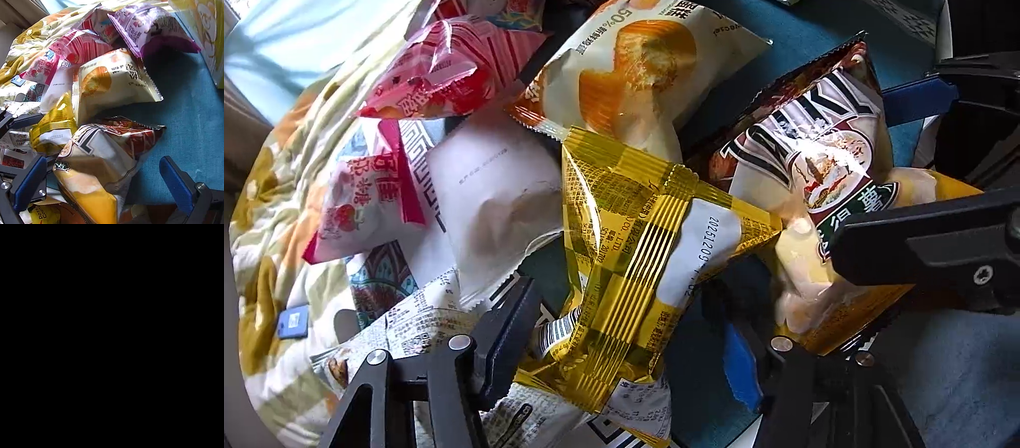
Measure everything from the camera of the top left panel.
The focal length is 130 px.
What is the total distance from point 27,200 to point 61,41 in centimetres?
26.2

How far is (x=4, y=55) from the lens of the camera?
0.86 m

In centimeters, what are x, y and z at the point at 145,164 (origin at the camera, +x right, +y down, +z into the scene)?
(3.9, 6.0, 14.3)

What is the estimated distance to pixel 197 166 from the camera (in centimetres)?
11.9

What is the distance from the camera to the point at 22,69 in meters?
0.74

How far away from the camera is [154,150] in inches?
5.75

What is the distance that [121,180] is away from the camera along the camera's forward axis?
0.10 meters

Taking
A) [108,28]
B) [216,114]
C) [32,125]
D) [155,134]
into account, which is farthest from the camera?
[108,28]

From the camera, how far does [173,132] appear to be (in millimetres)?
146

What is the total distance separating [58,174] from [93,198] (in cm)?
3.5

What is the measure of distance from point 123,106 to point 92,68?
6.7 cm

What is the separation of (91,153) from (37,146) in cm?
9.3

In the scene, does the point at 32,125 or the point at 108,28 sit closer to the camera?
the point at 32,125

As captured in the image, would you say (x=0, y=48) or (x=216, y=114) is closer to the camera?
(x=216, y=114)

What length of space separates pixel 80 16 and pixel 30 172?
103.6 centimetres

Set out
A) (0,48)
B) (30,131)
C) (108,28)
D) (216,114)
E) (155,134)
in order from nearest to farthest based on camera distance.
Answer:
(155,134), (216,114), (30,131), (108,28), (0,48)

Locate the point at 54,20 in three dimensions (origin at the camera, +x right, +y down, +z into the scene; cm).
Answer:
(-50.1, -83.8, 91.2)

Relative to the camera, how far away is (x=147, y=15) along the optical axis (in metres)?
0.14

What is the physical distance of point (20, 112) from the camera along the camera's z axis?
19.6cm

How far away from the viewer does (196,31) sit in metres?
0.15

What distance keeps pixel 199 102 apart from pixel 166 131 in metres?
0.06

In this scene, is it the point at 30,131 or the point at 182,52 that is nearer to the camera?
the point at 30,131

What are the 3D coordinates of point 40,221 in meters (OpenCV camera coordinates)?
(-0.502, 0.782, 0.600)
